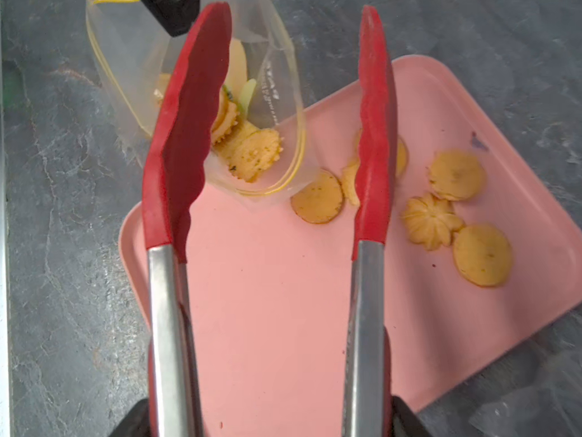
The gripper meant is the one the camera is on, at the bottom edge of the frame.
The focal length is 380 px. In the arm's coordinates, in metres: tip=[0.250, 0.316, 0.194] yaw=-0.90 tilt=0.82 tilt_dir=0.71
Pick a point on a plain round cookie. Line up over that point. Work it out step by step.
Plain round cookie: pixel (483, 257)
Where the gripper would land: (285, 387)
Offset right in the image: about 0.146 m
Offset up in the image: about 0.084 m
Image right, in the arm's axes = (cos(yaw), sin(yaw)) = (cos(-0.90), sin(-0.90)) = (0.622, -0.783)
Image up, in the arm's axes = (-sin(yaw), cos(yaw)) = (0.783, 0.622)
Move = offset right * image right + offset up * image up = 0.146 * (0.622, -0.783) + 0.084 * (0.783, 0.622) = (0.157, -0.062) m
New position = tip + move = (0.250, 0.316) + (0.157, -0.062) = (0.407, 0.254) m
Length of the move = sqrt(0.157^2 + (-0.062)^2) = 0.169 m
Lined up already (within 0.02 m)? 0.169 >= 0.02, so no
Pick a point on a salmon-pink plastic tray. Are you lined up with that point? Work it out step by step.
Salmon-pink plastic tray: pixel (266, 264)
Where the gripper would land: (285, 387)
Offset right in the image: about -0.014 m
Offset up in the image: about 0.082 m
Image right, in the arm's axes = (cos(yaw), sin(yaw)) = (cos(-0.90), sin(-0.90)) = (0.622, -0.783)
Image up, in the arm's axes = (-sin(yaw), cos(yaw)) = (0.783, 0.622)
Move = offset right * image right + offset up * image up = -0.014 * (0.622, -0.783) + 0.082 * (0.783, 0.622) = (0.055, 0.062) m
New position = tip + move = (0.250, 0.316) + (0.055, 0.062) = (0.305, 0.378) m
Length of the move = sqrt(0.055^2 + 0.062^2) = 0.083 m
Lined up (within 0.02 m)? 0.083 >= 0.02, so no
